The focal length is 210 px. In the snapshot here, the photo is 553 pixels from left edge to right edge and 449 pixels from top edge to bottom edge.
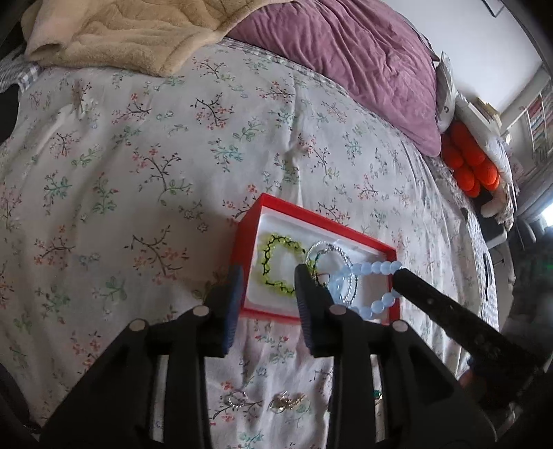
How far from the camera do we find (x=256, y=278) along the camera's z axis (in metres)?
0.154

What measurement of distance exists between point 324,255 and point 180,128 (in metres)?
0.221

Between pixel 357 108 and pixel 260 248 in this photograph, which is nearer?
pixel 260 248

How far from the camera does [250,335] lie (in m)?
0.165

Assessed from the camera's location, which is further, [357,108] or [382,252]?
[357,108]

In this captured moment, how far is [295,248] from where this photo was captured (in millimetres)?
182

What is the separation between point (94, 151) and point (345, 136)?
0.367m

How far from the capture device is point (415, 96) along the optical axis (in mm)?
482

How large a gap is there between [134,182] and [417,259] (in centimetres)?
45.0

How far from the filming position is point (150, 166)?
0.190 meters

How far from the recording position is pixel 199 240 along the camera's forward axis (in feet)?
0.601

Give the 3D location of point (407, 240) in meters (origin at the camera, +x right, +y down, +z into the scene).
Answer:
(0.250, 0.041, 0.321)

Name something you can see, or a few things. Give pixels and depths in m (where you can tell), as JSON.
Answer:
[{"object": "bedspread", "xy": [138, 155], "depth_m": 0.192}, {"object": "clear silvery bangle", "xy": [323, 248]}, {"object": "pale blue bead bracelet", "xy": [378, 268]}, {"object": "yellow-green bead bracelet", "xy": [267, 268]}, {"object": "purple pillow", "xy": [338, 51], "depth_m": 0.393}, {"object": "red box", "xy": [253, 211], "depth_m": 0.175}]

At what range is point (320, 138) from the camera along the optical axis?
0.298 meters

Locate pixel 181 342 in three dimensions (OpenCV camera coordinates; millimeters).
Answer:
(-30, 43, 60)

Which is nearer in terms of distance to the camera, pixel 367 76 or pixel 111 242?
pixel 111 242

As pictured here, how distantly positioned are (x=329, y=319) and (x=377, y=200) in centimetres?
31.3

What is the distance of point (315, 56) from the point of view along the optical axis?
0.393 m
